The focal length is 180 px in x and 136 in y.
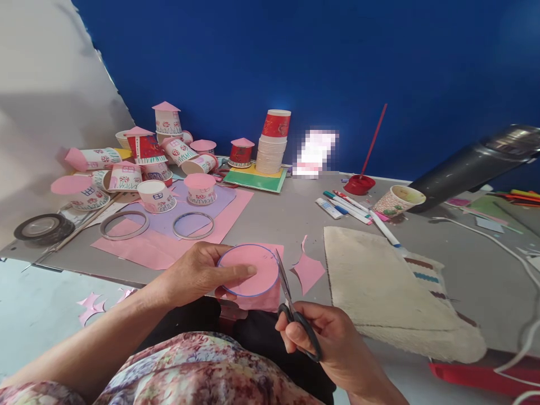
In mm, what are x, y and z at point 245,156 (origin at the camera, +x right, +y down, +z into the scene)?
(-71, -172, 508)

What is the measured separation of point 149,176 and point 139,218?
0.495ft

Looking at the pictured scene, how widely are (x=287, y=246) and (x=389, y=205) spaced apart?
267mm

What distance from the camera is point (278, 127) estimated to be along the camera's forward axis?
1.406 feet

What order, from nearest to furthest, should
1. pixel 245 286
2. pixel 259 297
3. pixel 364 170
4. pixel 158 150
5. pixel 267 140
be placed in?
pixel 245 286 < pixel 259 297 < pixel 158 150 < pixel 267 140 < pixel 364 170

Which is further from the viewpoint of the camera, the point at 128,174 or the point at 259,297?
the point at 128,174

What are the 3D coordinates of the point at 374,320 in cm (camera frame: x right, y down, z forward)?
(14.6, 22.4, 27.9)

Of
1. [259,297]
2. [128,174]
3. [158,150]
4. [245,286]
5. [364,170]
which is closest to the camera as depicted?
[245,286]

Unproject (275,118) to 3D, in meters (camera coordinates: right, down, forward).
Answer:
(0.008, -0.252, 0.417)

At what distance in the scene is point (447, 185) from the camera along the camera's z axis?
1.398 ft

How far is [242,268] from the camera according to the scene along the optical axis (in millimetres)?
198

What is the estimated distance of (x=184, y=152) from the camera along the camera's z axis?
407mm

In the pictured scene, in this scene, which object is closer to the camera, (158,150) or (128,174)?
(128,174)

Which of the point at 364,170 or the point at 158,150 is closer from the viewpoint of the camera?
the point at 158,150

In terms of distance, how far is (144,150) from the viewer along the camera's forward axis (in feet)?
1.170

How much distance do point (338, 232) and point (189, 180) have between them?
339mm

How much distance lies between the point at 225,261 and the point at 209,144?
435mm

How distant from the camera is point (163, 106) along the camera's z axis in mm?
395

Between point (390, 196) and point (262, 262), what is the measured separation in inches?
14.44

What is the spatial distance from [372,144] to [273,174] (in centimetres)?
25.0

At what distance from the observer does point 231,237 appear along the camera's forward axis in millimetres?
348

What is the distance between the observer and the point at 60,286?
68.9 centimetres

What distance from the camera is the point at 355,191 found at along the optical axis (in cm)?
52.9
